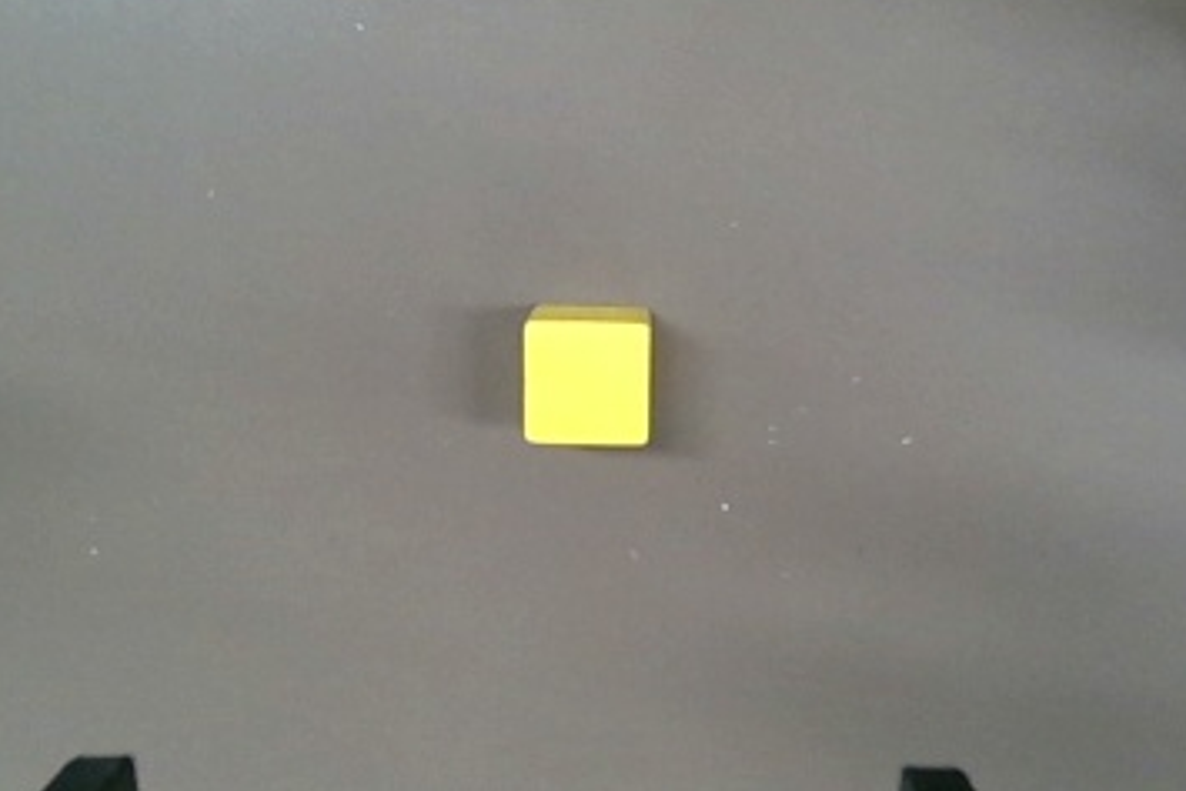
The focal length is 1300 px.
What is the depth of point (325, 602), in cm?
58.1
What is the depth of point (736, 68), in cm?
53.9
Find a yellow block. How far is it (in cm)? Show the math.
Pixel: (589, 355)
Edges: (587, 308), (587, 445)
Size in the image = 445 - 308 = 137 px
True size ~ 5.6 cm
Distance = focal length * true size / size in the image = 1300 * 5.6 / 137 = 53.1 cm
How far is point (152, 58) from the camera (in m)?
0.542
